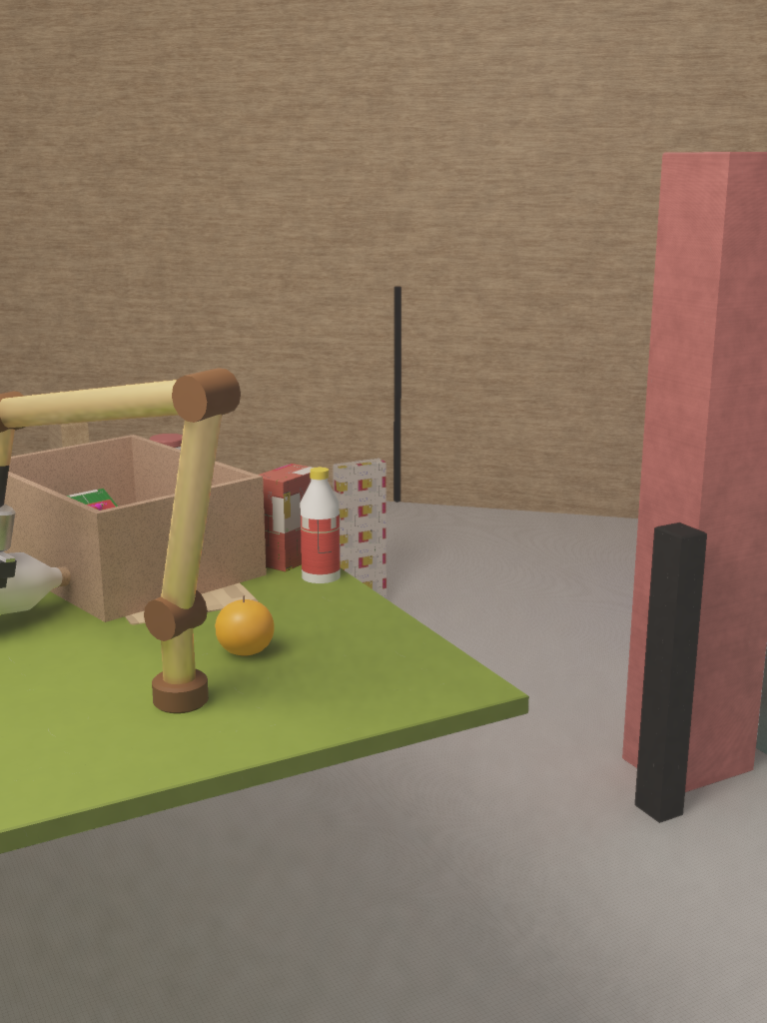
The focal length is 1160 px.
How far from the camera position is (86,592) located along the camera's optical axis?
5.760ft

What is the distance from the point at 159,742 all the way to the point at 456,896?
51.44 inches

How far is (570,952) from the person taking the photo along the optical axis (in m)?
2.309

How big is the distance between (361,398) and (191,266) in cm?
97.4

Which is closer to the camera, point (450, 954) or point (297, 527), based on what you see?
point (297, 527)

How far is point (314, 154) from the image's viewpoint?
494.8cm

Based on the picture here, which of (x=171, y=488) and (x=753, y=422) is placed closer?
(x=171, y=488)

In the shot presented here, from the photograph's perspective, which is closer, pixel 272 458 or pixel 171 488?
pixel 171 488

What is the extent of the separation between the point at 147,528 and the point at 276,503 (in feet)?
0.824

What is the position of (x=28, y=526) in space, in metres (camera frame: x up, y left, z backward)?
(-0.025, 0.573, -1.864)

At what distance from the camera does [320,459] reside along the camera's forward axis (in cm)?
534.4

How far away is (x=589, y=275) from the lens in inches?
189.51

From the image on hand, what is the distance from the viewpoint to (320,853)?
8.653ft

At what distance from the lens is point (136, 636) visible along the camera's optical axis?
1.682 metres

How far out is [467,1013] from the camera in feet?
7.040

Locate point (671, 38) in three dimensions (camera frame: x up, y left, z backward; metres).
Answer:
(1.835, -1.118, -4.483)

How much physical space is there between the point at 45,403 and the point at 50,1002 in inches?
50.15

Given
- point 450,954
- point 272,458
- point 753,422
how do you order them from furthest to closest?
point 272,458
point 753,422
point 450,954

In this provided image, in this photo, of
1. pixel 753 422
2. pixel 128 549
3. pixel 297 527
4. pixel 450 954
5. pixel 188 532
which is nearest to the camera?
pixel 188 532

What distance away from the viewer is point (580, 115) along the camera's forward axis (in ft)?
15.234

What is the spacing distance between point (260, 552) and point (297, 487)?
0.127 meters

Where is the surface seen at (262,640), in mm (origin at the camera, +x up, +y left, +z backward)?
(-178, 167, -1592)

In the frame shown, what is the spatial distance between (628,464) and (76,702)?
3.837 m
